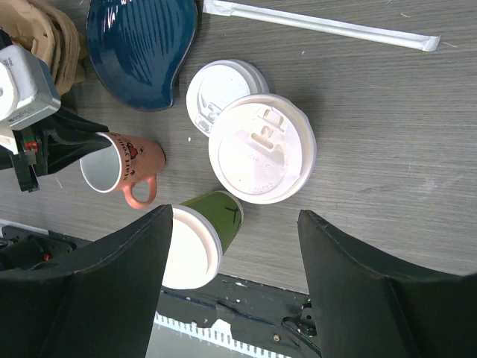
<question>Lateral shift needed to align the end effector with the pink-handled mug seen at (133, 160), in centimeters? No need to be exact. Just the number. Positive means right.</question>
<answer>-12</answer>
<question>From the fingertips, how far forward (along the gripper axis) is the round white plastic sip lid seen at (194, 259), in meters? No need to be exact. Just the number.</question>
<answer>0.04</answer>
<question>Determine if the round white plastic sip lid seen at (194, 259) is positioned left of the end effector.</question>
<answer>yes</answer>
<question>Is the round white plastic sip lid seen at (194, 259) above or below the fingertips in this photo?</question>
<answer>below</answer>
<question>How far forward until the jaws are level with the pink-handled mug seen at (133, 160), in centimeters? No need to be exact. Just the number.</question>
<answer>15</answer>
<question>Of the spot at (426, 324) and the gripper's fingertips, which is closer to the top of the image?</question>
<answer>the gripper's fingertips</answer>
